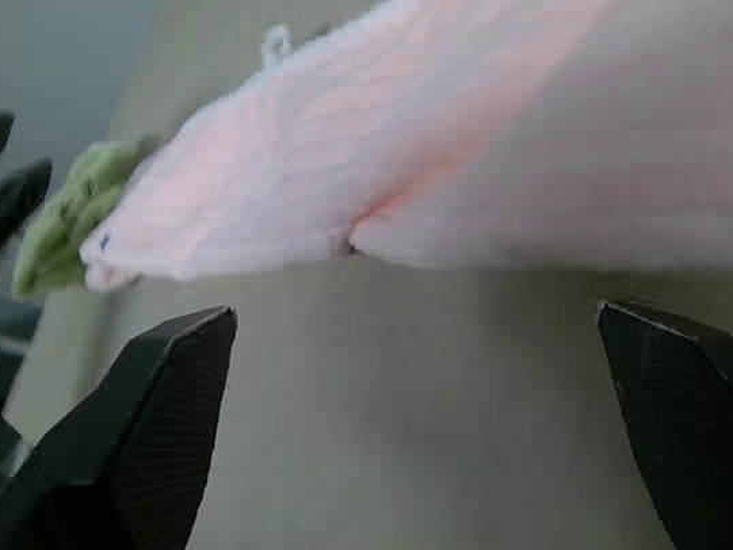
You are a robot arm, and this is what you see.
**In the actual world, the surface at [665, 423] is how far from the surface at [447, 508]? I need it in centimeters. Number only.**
6.2

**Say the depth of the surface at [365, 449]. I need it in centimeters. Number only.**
15.1

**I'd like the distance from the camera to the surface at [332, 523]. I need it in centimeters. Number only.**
15.3

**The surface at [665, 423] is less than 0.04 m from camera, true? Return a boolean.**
False

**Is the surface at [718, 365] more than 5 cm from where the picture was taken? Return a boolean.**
True

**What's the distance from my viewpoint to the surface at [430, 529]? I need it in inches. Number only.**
5.0

